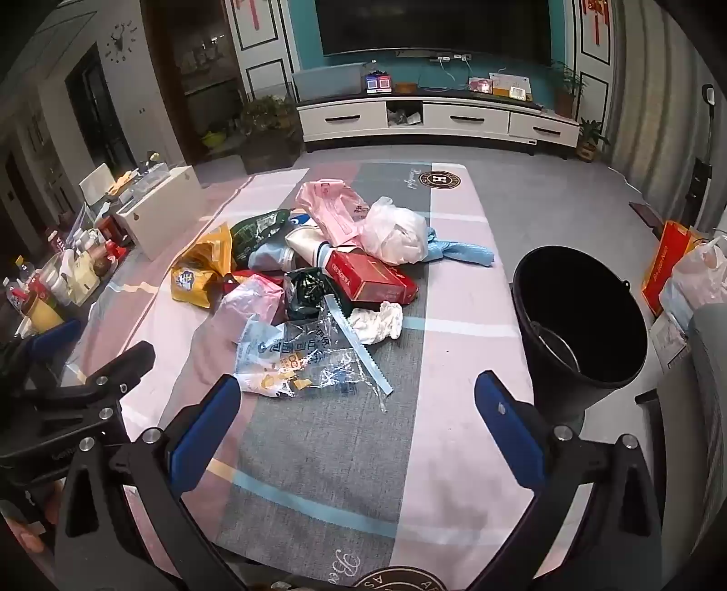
Prompt: Checking: how far is pixel (483, 239) from my camera right now? Report lengths in centimeters. A rough figure will do. Format: JSON
Response: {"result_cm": 38}

Prompt: farther from camera: pixel (275, 181) or pixel (569, 372)? Format: JSON
Response: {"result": "pixel (275, 181)"}

Prompt: In this picture, how far from the camera is pixel (342, 200)? Report lengths in centimeters. A rough figure will do. Format: JSON
Response: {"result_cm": 32}

Prompt: What's the z-distance of pixel (428, 61) from the camera? Report lengths in centimeters. A rough figure will do. Format: JSON
Response: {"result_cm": 141}

Prompt: Check whether the distance from the camera to pixel (291, 523) exceeds 12 cm. Format: JSON
Response: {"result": true}

Prompt: Calculate the distance from pixel (275, 181) to pixel (483, 239). Report lengths in centimeters. A rough figure will do. Format: JSON
Response: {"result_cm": 47}

